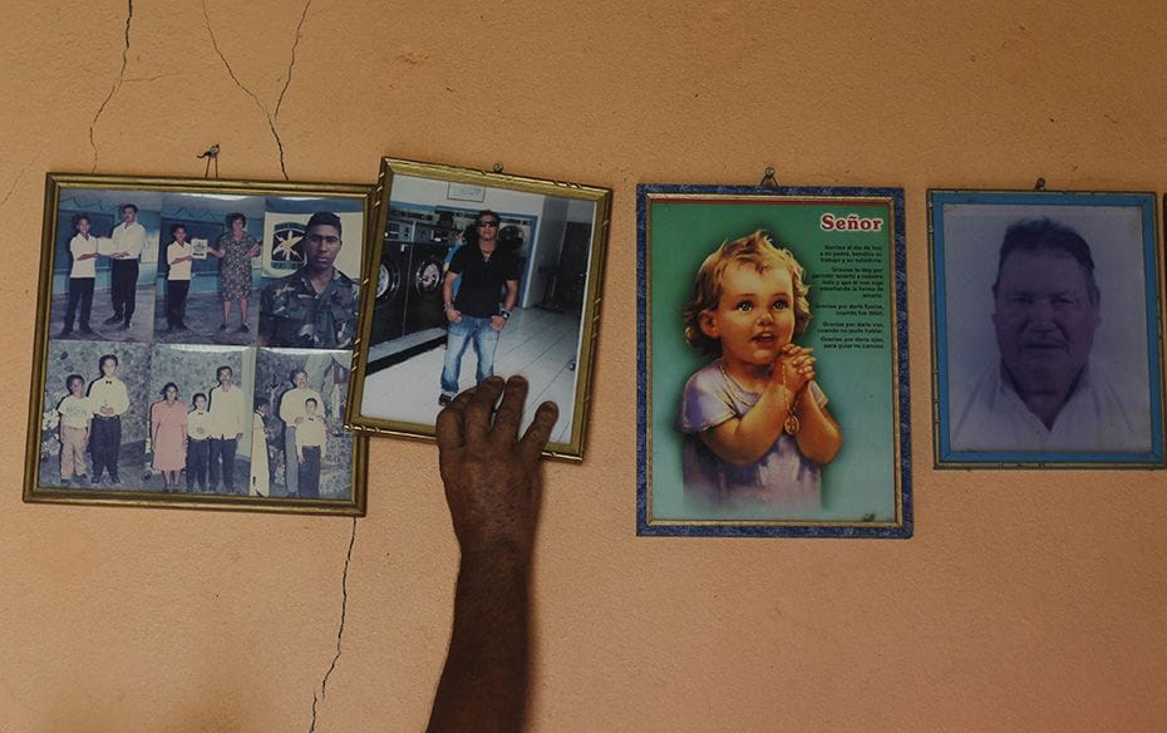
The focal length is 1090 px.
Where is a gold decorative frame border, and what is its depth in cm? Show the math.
Location: (43, 348)
Endpoints: (151, 177), (191, 508)
Size in the image = √((191 - 151)² + (508 - 177)²) = 333 px
Real size ≈ 27.6 cm
Depth = focal length × real size / size in the image = 1090 × 27.6 / 333 = 90.3 cm
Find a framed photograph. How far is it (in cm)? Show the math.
Location: (772, 363)
Endpoints: (762, 187), (782, 534)
Size in the image = √((782 - 762)² + (534 - 187)²) = 348 px
Real size ≈ 28.9 cm
Depth = focal length × real size / size in the image = 1090 × 28.9 / 348 = 90.5 cm
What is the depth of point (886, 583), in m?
0.903
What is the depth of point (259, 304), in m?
0.910
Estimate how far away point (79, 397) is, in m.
0.905
